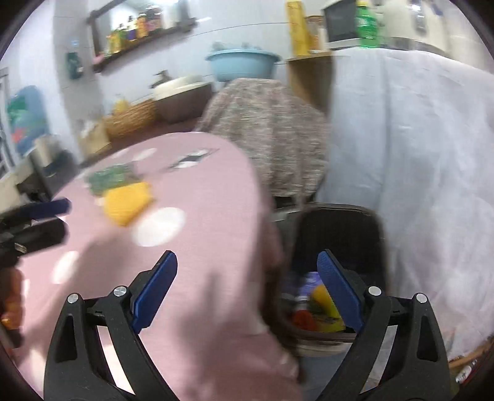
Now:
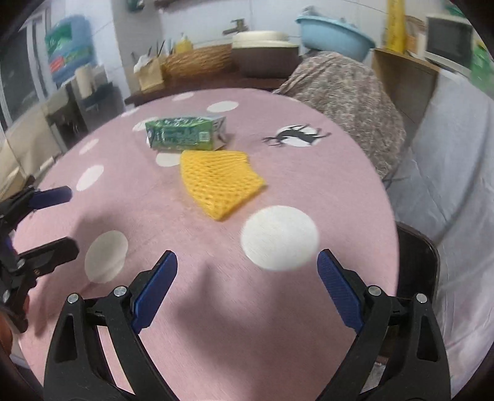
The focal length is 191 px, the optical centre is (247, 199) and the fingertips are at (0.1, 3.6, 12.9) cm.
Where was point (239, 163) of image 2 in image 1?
[140, 189]
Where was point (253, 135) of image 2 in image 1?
[160, 169]
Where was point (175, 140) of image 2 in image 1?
[104, 185]
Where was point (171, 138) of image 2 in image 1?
[100, 184]
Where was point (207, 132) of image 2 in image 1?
[122, 174]
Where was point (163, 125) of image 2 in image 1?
[95, 176]
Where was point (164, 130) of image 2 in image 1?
[96, 180]
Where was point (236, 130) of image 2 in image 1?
[149, 169]
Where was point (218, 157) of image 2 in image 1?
[127, 188]
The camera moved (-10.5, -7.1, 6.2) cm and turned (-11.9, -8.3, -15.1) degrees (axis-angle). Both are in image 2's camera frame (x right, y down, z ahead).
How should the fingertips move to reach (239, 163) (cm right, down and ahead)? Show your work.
In image 1: (140, 189)
Lens distortion: too large to triangulate
Depth ≈ 22.0 cm
Right of the camera = (x − centre x) × depth / focal length = (239 − 247) × 22.0 / 191 = -0.9 cm
Down from the camera = (y − centre y) × depth / focal length = (163 − 199) × 22.0 / 191 = -4.1 cm
From the fingertips = (right, down, depth) − fingertips = (-0.9, -4.1, 22.0) − (0.1, 3.6, 12.9) = (-1.0, -7.7, 9.1) cm
If I closed now, would that point be between the fingertips? no
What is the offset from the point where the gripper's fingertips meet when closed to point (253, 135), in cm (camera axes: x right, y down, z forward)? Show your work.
In image 1: (160, 169)
Lens distortion: too large to triangulate
Depth ≈ 28.2 cm
Right of the camera ≈ 1.0 cm
Down from the camera ≈ -9.8 cm
From the fingertips = (right, down, depth) − fingertips = (1.0, -9.8, 28.2) − (0.1, 3.6, 12.9) = (0.9, -13.4, 15.3) cm
If I closed now, would that point be between the fingertips? no
